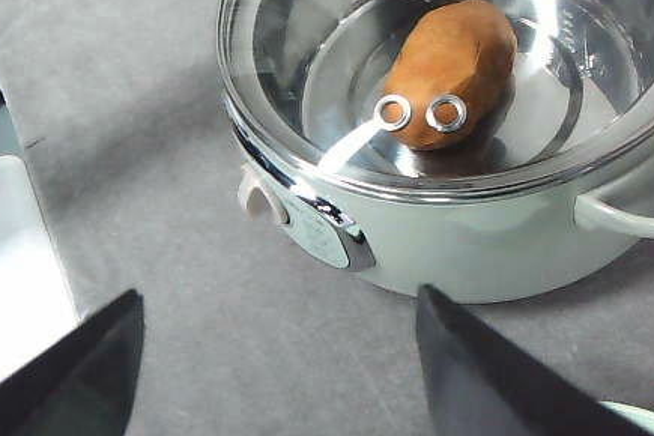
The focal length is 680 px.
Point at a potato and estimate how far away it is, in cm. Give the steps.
Pixel: (460, 47)
Opposite edges: (409, 146), (491, 3)
Apparent size = √((491 − 409)² + (146 − 3)²) = 165 px
Physical size ≈ 9.0 cm
Distance = focal length × physical size ÷ apparent size = 680 × 9.0 ÷ 165 = 37.1 cm
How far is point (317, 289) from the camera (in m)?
0.414
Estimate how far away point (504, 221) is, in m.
0.285
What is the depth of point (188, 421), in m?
0.393
